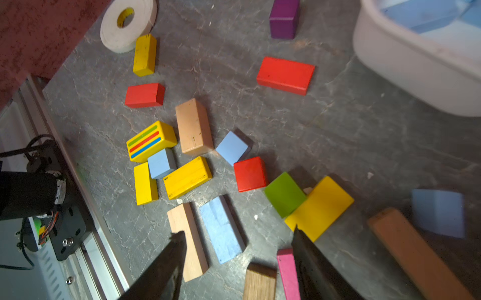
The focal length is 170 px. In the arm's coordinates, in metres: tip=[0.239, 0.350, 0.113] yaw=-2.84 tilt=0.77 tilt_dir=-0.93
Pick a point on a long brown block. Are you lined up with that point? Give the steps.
Long brown block: pixel (416, 255)
Going straight down, the gripper lands at: (265, 218)
Gap right in the picture ≈ 0.122 m
Gap up in the picture ≈ -0.019 m
Picture right, in the arm's axes = (cos(yaw), sin(yaw)) = (cos(-2.84), sin(-2.84)) = (-0.955, -0.297)
Picture up, in the arm's axes = (-sin(yaw), cos(yaw)) = (0.297, -0.955)
Move = gap right * picture right + gap up * picture up = 0.122 * (-0.955, -0.297) + (-0.019) * (0.297, -0.955) = (-0.122, -0.018) m
New position = tip + move = (0.239, 0.350) + (-0.122, -0.018) = (0.117, 0.332) m
Length of the move = sqrt((-0.122)^2 + (-0.018)^2) = 0.123 m
Lined up (within 0.02 m)? 0.123 >= 0.02, so no
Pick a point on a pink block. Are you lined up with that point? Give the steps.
Pink block: pixel (287, 273)
Going straight down, the gripper lands at: (265, 218)
Gap right in the picture ≈ 0.021 m
Gap up in the picture ≈ -0.043 m
Picture right, in the arm's axes = (cos(yaw), sin(yaw)) = (cos(-2.84), sin(-2.84)) = (-0.955, -0.297)
Picture up, in the arm's axes = (-sin(yaw), cos(yaw)) = (0.297, -0.955)
Move = gap right * picture right + gap up * picture up = 0.021 * (-0.955, -0.297) + (-0.043) * (0.297, -0.955) = (-0.033, 0.035) m
New position = tip + move = (0.239, 0.350) + (-0.033, 0.035) = (0.206, 0.385) m
Length of the move = sqrt((-0.033)^2 + 0.035^2) = 0.048 m
Lined up (within 0.02 m)? 0.048 >= 0.02, so no
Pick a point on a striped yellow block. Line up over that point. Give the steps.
Striped yellow block: pixel (151, 141)
Going straight down, the gripper lands at: (265, 218)
Gap right in the picture ≈ -0.139 m
Gap up in the picture ≈ 0.085 m
Picture right, in the arm's axes = (cos(yaw), sin(yaw)) = (cos(-2.84), sin(-2.84)) = (-0.955, -0.297)
Picture up, in the arm's axes = (-sin(yaw), cos(yaw)) = (0.297, -0.955)
Move = gap right * picture right + gap up * picture up = -0.139 * (-0.955, -0.297) + 0.085 * (0.297, -0.955) = (0.158, -0.040) m
New position = tip + move = (0.239, 0.350) + (0.158, -0.040) = (0.397, 0.310) m
Length of the move = sqrt(0.158^2 + (-0.040)^2) = 0.163 m
Lined up before moving (within 0.02 m)? 0.163 >= 0.02, so no
